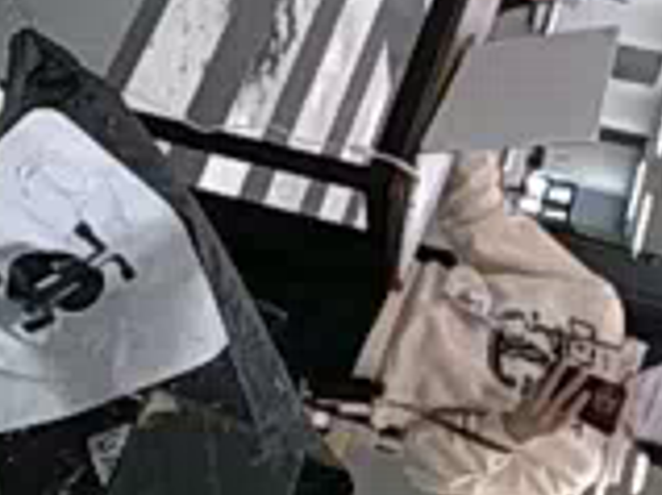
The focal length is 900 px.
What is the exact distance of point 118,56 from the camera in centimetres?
238.2

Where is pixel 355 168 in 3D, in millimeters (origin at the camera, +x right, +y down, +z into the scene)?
(32, -115, 1328)

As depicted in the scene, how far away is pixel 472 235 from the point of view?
1.728m

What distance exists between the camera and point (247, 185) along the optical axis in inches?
140.68

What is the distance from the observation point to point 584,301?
1.691 m

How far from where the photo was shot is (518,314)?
1660 millimetres

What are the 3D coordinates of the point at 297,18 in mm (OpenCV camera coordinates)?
(-149, -954, 3770)

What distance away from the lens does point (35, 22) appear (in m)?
1.970

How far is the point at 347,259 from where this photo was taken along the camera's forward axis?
1.758 m

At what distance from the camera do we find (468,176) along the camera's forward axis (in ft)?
5.592

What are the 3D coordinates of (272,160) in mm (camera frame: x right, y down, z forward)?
(-91, -131, 1353)

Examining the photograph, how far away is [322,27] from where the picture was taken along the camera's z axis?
13.652ft
